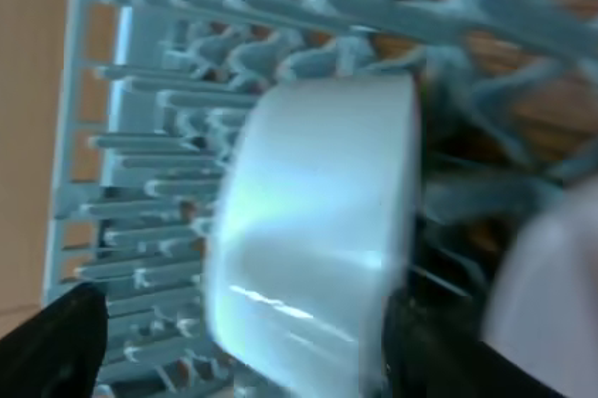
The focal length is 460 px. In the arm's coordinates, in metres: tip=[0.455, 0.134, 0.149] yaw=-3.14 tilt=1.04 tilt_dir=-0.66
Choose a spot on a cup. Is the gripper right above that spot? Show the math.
Cup: at (309, 228)
Spot straight below the gripper: (342, 289)
Error right in the picture: about -0.008 m
Error up in the picture: about 0.015 m
Picture right, in the arm's axes = (cos(yaw), sin(yaw)) = (cos(-3.14), sin(-3.14)) = (-1.000, -0.002)
Picture up, in the arm's axes = (-sin(yaw), cos(yaw)) = (0.002, -1.000)
Move = error right * picture right + error up * picture up = -0.008 * (-1.000, -0.002) + 0.015 * (0.002, -1.000) = (0.008, -0.015) m
New position = tip + move = (0.455, 0.134) + (0.008, -0.015) = (0.463, 0.119) m
Distance to move = sqrt(0.008^2 + (-0.015)^2) = 0.017 m
Lined up (within 0.02 m)? 0.017 < 0.02, so yes
